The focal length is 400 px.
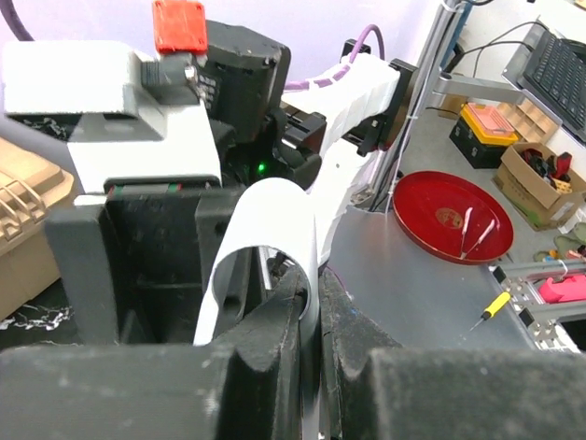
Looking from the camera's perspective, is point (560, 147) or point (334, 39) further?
point (560, 147)

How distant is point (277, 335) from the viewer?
8.2 cm

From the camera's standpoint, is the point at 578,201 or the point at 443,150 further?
the point at 443,150

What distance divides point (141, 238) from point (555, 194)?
2.34m

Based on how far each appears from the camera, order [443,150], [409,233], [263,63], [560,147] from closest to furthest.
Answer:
[263,63]
[409,233]
[560,147]
[443,150]

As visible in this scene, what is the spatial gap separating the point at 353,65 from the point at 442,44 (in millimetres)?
321

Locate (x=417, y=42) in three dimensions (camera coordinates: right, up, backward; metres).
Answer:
(0.219, 0.310, -0.693)

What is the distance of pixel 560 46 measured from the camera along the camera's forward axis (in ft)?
2.47

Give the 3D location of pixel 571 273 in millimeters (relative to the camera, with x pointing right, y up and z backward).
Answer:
(642, -122, -884)

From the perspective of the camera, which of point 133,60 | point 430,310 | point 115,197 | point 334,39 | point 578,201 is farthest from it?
point 578,201

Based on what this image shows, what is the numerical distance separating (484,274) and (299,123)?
711 millimetres

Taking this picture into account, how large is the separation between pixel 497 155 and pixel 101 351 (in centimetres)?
279.7

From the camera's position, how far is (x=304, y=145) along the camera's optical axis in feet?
1.02

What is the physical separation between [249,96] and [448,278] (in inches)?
28.65

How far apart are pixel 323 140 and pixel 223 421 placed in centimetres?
33.7

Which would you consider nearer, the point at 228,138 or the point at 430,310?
the point at 228,138

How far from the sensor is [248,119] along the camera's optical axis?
0.775 ft

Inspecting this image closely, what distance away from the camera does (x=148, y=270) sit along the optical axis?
18.6cm

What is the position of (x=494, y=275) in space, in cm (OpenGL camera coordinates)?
(44.4, -12.1, -86.1)

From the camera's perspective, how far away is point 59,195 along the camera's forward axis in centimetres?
58.3

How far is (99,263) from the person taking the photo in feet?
0.53

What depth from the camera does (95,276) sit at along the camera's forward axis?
0.16m

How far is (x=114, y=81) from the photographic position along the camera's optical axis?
0.13 metres
